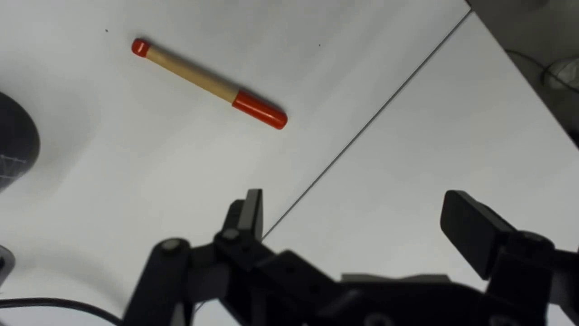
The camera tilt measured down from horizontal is 65°.
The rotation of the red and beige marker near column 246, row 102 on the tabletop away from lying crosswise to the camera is 30°.
